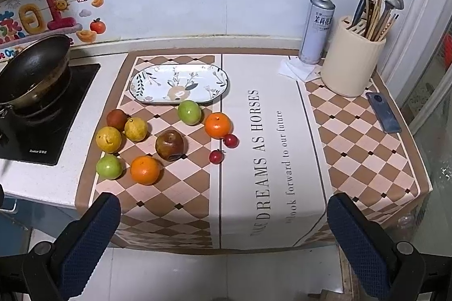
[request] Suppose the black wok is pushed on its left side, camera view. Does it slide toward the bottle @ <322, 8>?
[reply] yes
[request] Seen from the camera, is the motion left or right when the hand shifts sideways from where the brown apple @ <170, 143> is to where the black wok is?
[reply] left
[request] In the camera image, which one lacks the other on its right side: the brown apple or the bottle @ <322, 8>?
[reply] the bottle
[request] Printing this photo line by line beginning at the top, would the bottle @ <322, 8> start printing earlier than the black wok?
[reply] yes
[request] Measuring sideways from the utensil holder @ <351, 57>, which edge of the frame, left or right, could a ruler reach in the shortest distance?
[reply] right
